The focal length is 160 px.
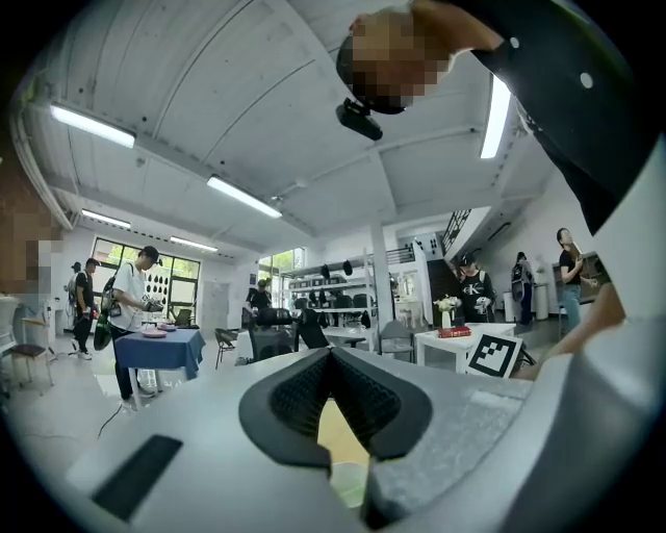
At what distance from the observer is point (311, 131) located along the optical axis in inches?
56.80

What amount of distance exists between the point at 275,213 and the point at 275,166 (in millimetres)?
748

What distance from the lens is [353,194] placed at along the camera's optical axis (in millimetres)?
2599

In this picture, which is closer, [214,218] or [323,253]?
[214,218]

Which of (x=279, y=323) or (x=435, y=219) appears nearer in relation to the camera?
(x=279, y=323)

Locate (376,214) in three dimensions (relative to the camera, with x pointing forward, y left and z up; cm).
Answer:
(316.0, -91.0, 109.3)

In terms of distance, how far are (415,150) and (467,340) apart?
2.224m

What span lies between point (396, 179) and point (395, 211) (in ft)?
2.264

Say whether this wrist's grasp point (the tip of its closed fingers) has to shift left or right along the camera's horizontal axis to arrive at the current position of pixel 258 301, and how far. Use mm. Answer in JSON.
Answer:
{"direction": "left", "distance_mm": 1457}

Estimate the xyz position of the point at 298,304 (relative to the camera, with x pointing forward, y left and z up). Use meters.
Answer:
(3.441, 0.785, -0.854)

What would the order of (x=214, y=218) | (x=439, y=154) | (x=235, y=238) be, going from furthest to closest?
(x=235, y=238), (x=214, y=218), (x=439, y=154)

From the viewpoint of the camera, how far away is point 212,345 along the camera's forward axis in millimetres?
3479

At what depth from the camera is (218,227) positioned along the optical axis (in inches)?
126.44

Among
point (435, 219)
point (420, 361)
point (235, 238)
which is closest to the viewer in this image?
point (420, 361)

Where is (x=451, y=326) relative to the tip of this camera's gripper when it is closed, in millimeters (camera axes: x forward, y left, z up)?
(1215, -1194, -556)

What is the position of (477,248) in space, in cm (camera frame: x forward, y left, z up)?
(453.0, -525.2, 67.2)

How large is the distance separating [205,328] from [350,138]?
239.16 inches

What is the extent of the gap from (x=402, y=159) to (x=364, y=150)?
2.232ft

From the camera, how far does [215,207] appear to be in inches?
98.93

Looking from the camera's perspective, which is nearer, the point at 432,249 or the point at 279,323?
the point at 279,323

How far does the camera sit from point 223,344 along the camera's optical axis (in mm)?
2268

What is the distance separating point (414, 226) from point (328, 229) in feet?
21.457

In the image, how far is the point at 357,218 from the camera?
11.064 feet

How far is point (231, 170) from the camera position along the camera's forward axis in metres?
1.807

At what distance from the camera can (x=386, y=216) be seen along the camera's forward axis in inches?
120.47

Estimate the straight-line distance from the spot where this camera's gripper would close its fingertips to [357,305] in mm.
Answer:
2806

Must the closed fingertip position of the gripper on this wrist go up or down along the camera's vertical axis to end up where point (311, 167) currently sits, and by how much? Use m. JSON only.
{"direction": "up", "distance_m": 1.446}
